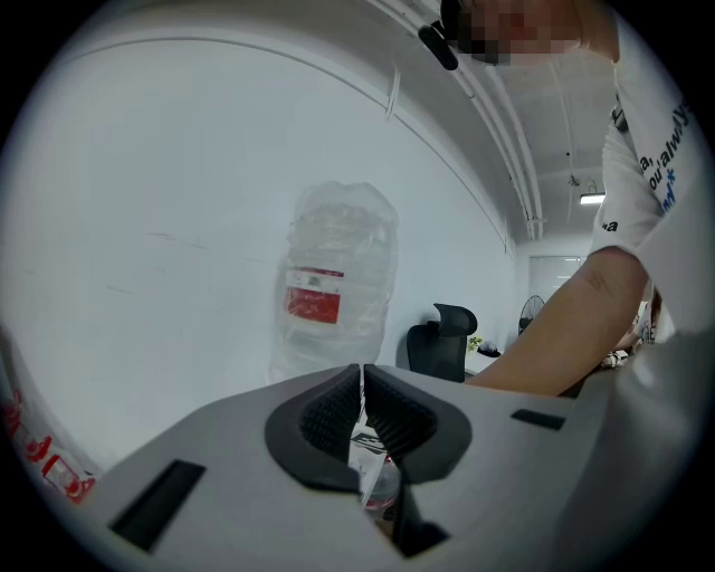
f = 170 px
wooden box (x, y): Not visible
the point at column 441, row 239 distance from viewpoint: 0.905 m
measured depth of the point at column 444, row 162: 0.957 m
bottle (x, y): column 336, row 279
